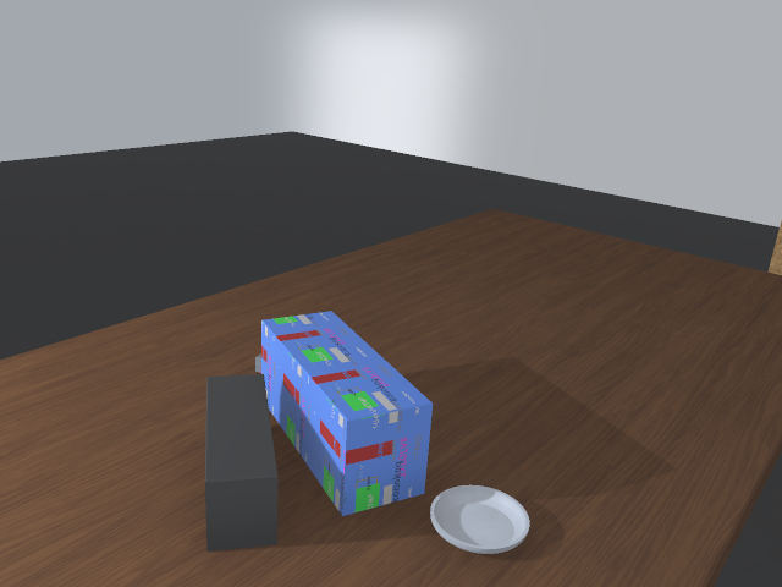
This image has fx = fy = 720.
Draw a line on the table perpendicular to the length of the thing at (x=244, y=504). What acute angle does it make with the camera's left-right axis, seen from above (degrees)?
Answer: 14
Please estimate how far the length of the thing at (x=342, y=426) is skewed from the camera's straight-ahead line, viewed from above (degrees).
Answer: 29
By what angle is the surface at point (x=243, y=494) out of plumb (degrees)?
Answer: 0
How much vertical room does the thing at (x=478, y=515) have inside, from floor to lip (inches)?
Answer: 0.3
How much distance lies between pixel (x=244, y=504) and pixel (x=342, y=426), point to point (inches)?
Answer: 3.0
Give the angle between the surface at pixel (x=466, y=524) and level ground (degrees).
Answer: 0
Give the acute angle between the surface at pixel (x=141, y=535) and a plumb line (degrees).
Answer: 90
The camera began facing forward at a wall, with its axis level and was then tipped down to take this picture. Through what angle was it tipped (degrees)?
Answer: 21
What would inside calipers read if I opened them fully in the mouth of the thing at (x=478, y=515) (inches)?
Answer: 2.4
